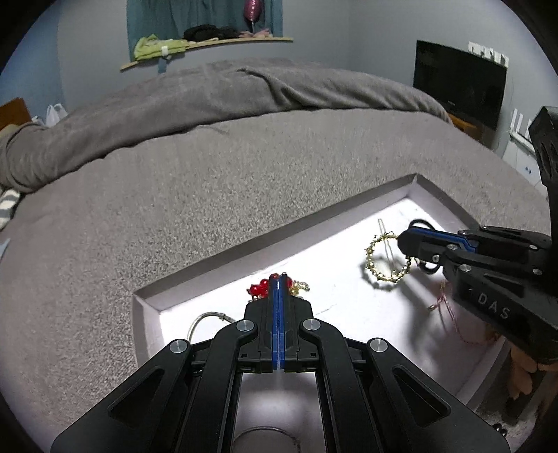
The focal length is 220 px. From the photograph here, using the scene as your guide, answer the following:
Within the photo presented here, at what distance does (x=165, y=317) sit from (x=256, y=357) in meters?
0.11

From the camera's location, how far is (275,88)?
44.8 centimetres

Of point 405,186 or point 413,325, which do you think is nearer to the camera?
point 413,325

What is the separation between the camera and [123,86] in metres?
1.18

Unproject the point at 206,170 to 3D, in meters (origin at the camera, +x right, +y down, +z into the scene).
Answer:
(-0.106, -0.087, 0.293)

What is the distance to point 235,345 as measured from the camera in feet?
0.23

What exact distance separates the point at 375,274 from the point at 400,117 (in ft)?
1.87

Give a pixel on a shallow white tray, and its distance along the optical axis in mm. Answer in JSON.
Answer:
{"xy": [450, 205], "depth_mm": 173}

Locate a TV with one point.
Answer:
(457, 83)

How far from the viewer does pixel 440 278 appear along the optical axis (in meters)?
0.15

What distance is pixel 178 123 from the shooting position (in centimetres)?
42.3

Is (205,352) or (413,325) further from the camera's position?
(413,325)

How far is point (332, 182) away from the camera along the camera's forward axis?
10.05 inches

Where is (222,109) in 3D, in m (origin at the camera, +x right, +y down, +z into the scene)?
(-0.134, -0.287, 0.441)

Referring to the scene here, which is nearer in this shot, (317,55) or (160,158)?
(160,158)

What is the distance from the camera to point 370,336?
12.9 cm

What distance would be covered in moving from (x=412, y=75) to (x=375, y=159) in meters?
1.57

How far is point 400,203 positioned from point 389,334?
149 mm

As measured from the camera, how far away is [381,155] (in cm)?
31.2
